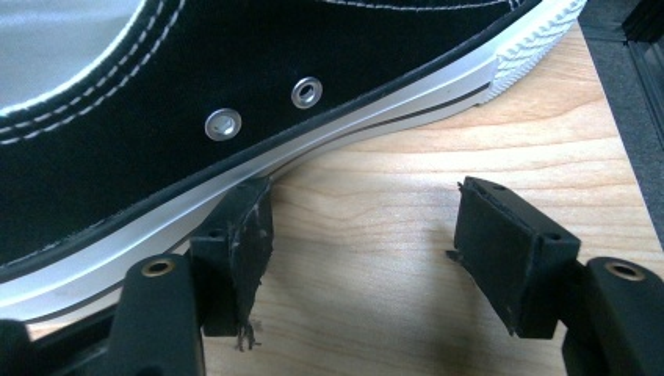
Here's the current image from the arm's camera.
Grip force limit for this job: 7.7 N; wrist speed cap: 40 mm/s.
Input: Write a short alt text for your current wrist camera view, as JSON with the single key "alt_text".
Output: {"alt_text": "Open black gripper fingers over a wood-grain surface beside a black canvas shoe with a white sole"}
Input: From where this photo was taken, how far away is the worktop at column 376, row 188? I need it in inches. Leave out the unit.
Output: 4.7
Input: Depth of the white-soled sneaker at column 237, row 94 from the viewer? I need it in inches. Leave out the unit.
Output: 3.3
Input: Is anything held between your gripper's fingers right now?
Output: No, the fingers are open with nothing gripped between them, though the left one is right up against the shoe's sole.
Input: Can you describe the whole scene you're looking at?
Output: A black canvas shoe with white stitching, two metal eyelets and a white rubber sole lies across the upper left of a light wood-grain surface. My two dark, worn gripper fingers are open in the foreground, and a dark grey area is visible past the surface's edge at the right.
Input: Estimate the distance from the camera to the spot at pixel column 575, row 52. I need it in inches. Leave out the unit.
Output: 6.0
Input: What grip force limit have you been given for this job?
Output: 7.7 N
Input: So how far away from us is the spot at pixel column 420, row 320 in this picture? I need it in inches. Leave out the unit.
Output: 4.1
